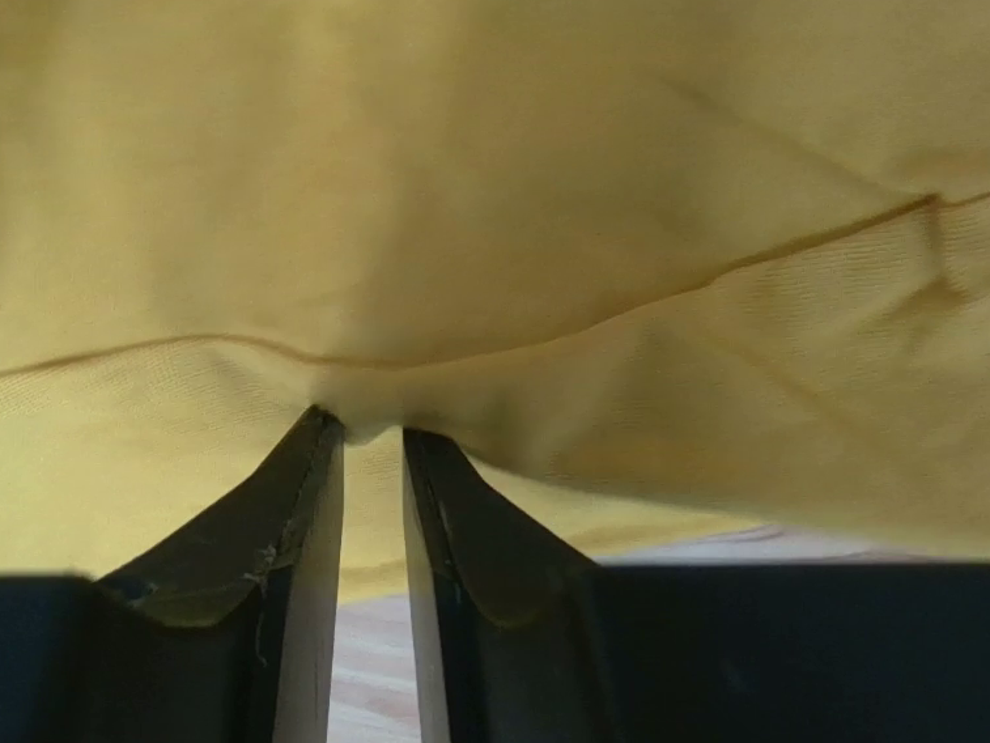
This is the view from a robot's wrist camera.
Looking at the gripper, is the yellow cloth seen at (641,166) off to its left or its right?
right
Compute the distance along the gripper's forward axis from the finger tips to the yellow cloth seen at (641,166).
1.0 centimeters
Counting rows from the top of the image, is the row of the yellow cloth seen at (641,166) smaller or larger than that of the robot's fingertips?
smaller
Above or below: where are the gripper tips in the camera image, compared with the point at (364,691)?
above
